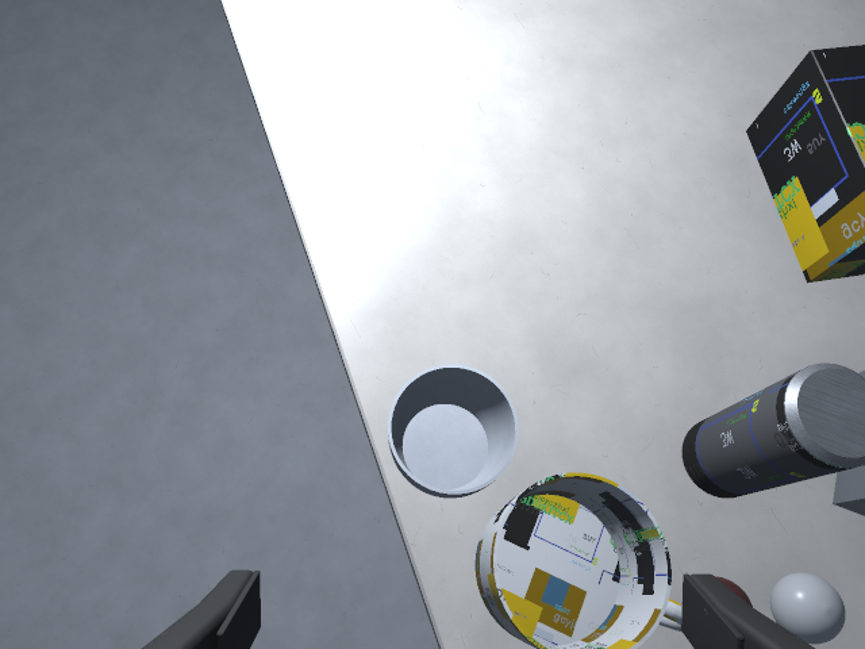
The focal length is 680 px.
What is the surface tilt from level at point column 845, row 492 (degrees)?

90 degrees

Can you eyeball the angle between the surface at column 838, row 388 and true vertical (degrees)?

90 degrees

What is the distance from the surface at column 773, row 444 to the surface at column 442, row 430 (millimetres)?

194 millimeters

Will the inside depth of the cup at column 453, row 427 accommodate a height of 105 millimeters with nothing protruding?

nope

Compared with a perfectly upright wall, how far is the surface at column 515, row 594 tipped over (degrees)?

90 degrees

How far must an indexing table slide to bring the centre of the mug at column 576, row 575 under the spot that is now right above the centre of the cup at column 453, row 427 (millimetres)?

98 millimeters

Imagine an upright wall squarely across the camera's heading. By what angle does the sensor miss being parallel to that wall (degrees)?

69 degrees

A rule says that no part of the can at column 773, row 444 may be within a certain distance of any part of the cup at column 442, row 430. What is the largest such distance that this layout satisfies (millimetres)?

121 millimeters

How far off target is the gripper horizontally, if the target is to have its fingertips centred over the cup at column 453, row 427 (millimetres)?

89 millimeters

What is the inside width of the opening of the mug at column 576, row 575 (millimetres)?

89 millimeters

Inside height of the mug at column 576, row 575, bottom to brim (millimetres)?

74 millimeters

